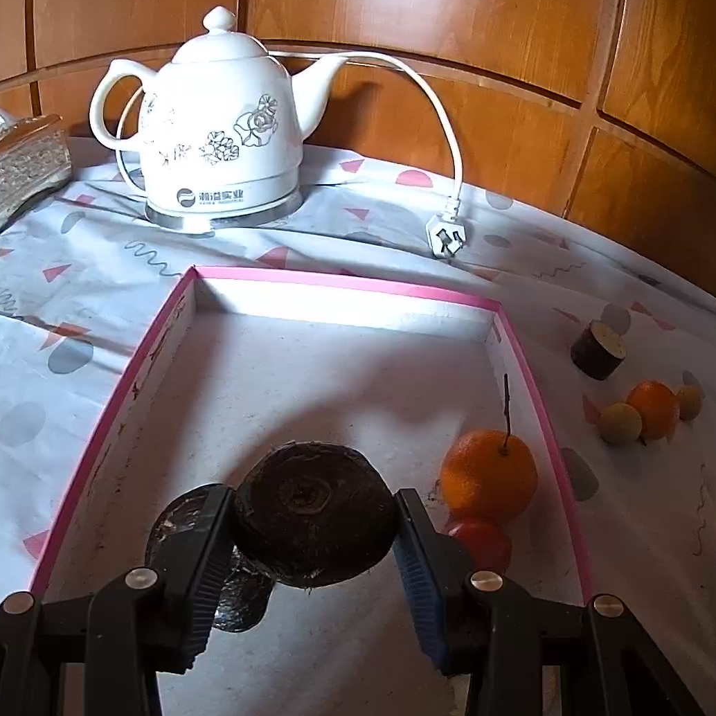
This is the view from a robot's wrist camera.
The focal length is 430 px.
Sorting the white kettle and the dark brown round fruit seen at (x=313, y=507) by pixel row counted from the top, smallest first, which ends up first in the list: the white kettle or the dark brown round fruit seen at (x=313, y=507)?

the white kettle

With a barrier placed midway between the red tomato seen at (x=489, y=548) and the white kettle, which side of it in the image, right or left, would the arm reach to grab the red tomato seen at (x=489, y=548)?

right

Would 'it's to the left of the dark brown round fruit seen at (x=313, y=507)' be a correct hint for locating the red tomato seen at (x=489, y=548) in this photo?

no

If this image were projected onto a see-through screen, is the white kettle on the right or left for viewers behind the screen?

right

